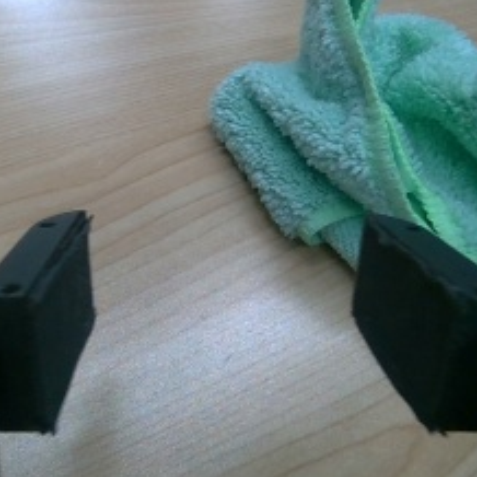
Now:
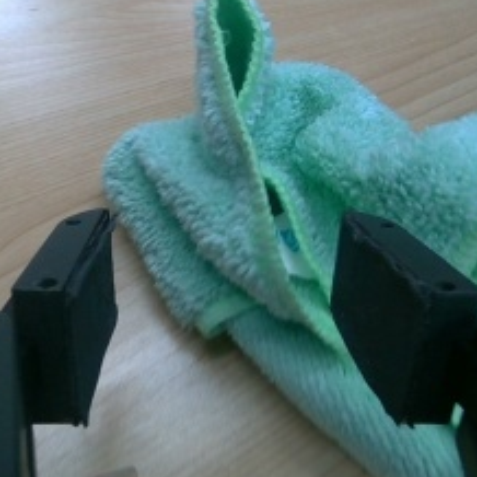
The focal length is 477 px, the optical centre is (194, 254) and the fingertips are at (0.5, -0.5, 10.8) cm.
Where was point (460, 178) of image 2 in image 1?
out of view
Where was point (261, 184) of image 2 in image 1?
[377, 98]
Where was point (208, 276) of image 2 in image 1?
[315, 187]
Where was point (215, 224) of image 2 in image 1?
[330, 135]
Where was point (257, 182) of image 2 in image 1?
[374, 96]
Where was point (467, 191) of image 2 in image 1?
out of view
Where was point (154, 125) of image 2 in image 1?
[263, 64]
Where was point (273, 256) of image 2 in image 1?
[386, 157]
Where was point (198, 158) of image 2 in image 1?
[305, 89]
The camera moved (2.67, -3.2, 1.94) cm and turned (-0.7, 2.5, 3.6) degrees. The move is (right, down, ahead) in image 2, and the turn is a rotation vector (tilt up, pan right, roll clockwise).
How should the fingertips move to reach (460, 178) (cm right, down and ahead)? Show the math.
Match in image 1: out of view, so can't triangulate
Depth by eye ~ 11.4 cm
Right of the camera = (x - centre x) * depth / focal length = (460 - 194) * 11.4 / 477 = 6.4 cm
Down from the camera = (y - centre y) * depth / focal length = (178 - 254) * 11.4 / 477 = -1.8 cm
Offset = (right, down, depth) - fingertips = (6.4, -1.8, 11.4) - (0.5, -0.5, 10.8) = (5.9, -1.3, 0.6) cm
Would the fingertips close on that exact spot? no
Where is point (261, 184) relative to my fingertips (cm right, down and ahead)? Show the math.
Match in image 1: (377, 98)
Lens distortion: small
Without the rotation = (377, 98) rotated by (0.7, -2.5, -3.6) degrees = (344, 84)
Parallax in y = 84 - 184 = -100 px
Pixels from centre = 84 - 254 = -170 px
Depth = (focal length * move down - pixels from centre * move ahead) / parallax = (477 * (-3.2) - (-170) * 1.94) / (-100) = (-1526.4 - (-329.8)) / (-100) = -1196.6 / (-100) = 12.0 cm
Right of the camera = (x - centre x) * depth / focal length = (261 - 194) * 12.0 / 477 = 1.7 cm
Down from the camera = (y - centre y) * depth / focal length = (184 - 254) * 12.0 / 477 = -1.8 cm
Offset = (right, down, depth) - fingertips = (1.7, -1.8, 12.0) - (0.5, -0.5, 10.8) = (1.2, -1.3, 1.2) cm
Would the fingertips close on that exact spot? no
